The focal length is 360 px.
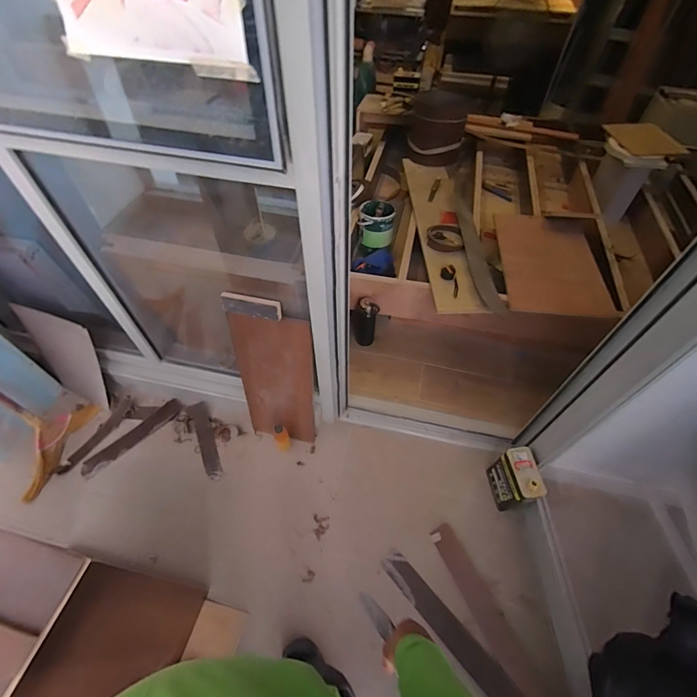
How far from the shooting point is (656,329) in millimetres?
772

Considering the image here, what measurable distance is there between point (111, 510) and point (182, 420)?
15.15 inches

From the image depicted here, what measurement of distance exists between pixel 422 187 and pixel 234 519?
169.6 cm

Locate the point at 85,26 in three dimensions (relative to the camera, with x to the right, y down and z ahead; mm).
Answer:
(-399, -489, 566)

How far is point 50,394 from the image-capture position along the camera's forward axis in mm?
1564

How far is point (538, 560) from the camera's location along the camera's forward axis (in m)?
1.131

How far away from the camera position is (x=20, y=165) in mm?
876

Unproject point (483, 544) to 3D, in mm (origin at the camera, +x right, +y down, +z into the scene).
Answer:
(478, 693, 1271)

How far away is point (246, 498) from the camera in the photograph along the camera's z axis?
1.337m

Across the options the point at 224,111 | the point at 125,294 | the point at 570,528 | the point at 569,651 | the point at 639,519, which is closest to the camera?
the point at 224,111

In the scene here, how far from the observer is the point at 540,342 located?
4.637 ft

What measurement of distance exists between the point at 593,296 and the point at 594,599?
1015mm

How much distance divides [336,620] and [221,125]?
4.378ft

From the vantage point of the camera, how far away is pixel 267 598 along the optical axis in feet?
3.835

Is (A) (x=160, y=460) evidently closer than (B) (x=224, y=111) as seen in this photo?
No

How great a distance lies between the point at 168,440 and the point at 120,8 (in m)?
1.333

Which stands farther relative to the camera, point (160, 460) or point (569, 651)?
point (160, 460)

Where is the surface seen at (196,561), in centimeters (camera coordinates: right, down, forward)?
(-50.6, 71.2, 122.5)

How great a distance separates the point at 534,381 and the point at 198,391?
1370 millimetres

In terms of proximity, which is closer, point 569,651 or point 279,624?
point 569,651

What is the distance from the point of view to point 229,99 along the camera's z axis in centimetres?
61.4

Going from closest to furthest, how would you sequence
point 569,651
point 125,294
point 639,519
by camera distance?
1. point 569,651
2. point 639,519
3. point 125,294

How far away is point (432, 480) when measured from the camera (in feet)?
4.514
